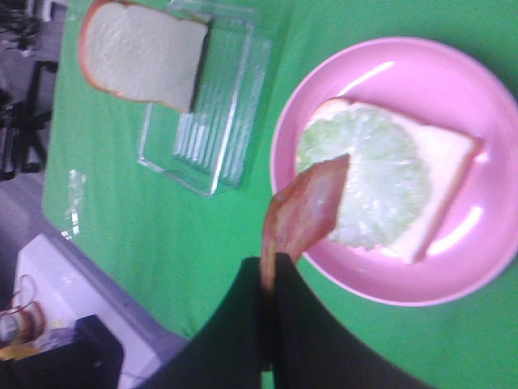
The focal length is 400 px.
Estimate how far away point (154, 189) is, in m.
0.547
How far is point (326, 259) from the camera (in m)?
0.358
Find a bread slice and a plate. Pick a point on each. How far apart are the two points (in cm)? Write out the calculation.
Bread slice: pixel (139, 52), depth ~ 42.7 cm
Plate: pixel (418, 77), depth ~ 32.5 cm
Gap across the image ~ 25.7 cm
Depth gap = 42.7 - 32.5 = 10.2 cm
Distance = sqrt(gap across the image**2 + depth gap**2) = sqrt(25.7**2 + 10.2**2) = 27.7 cm
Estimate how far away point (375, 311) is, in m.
0.355
